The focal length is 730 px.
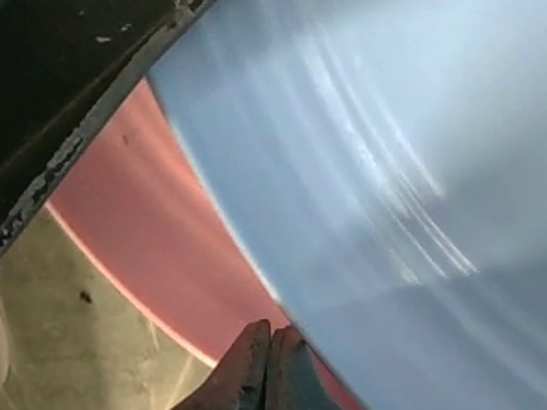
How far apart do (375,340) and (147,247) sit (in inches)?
2.21

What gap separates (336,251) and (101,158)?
2.36 inches

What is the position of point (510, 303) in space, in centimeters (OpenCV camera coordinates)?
(3.9, 1.6, 11.9)

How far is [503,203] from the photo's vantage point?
0.385 feet

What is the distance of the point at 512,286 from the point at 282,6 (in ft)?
0.199

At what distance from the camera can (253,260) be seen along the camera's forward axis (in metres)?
0.132

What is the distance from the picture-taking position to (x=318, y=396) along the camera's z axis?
0.101 m

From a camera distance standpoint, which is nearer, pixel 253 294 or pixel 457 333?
pixel 457 333

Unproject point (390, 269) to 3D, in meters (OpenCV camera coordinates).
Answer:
(0.020, 0.011, 0.126)

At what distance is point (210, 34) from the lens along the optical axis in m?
0.130

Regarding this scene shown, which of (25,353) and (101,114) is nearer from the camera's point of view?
(101,114)

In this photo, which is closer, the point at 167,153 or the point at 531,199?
the point at 531,199

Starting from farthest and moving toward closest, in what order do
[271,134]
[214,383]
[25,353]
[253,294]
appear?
[25,353], [253,294], [271,134], [214,383]

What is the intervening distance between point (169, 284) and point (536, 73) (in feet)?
0.280

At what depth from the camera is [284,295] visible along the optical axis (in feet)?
0.430

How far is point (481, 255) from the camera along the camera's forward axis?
4.74 inches

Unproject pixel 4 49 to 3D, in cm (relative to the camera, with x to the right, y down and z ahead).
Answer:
(-4.0, -2.3, 11.2)

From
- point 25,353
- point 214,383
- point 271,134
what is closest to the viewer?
point 214,383

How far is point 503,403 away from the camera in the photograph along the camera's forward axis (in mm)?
118

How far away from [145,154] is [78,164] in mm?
15

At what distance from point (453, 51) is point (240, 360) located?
0.196 ft

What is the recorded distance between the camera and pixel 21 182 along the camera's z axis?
11.8cm

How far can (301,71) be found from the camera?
0.417 feet
